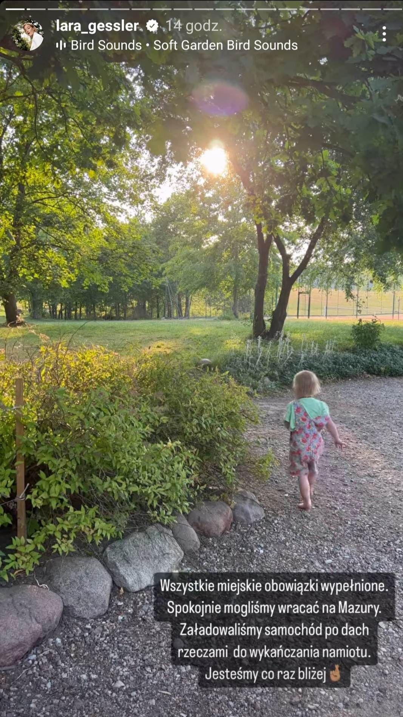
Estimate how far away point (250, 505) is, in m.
3.619
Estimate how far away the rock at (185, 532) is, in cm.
311.1
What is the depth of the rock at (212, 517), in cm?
333.2
